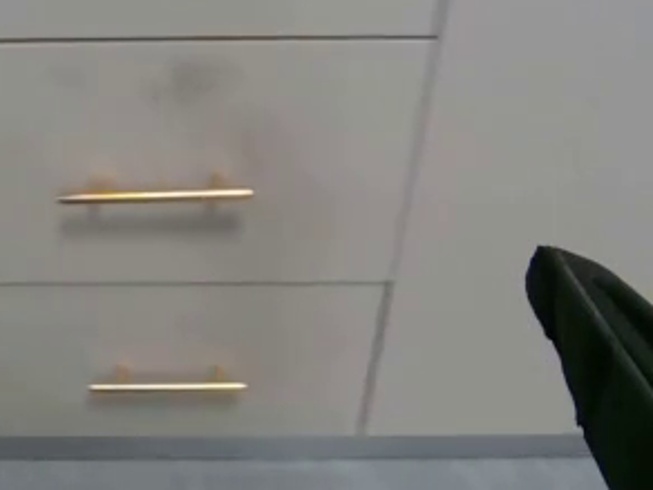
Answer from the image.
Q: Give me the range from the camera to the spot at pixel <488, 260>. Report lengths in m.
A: 0.711
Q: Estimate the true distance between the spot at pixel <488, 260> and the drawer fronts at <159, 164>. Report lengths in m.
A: 0.317
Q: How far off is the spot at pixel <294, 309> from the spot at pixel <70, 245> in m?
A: 0.223
